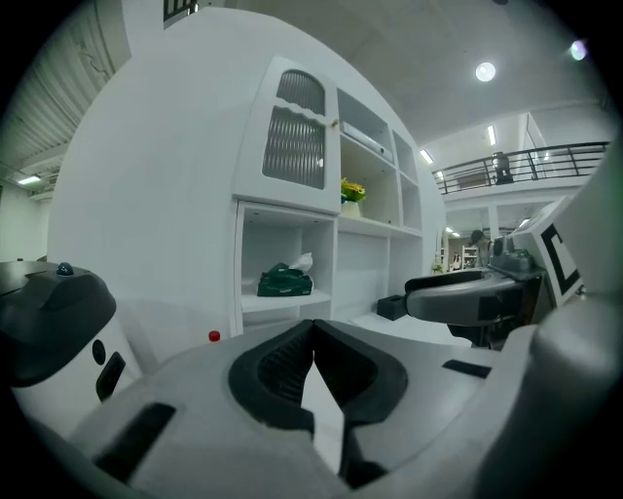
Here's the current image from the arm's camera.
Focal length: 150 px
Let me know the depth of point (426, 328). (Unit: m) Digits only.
0.616
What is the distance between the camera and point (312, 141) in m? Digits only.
0.387
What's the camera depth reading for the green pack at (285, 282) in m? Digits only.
0.398
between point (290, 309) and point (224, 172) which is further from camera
point (290, 309)
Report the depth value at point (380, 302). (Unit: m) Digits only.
0.808
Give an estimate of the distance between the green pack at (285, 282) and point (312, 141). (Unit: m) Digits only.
0.423
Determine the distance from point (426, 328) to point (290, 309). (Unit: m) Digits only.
0.733
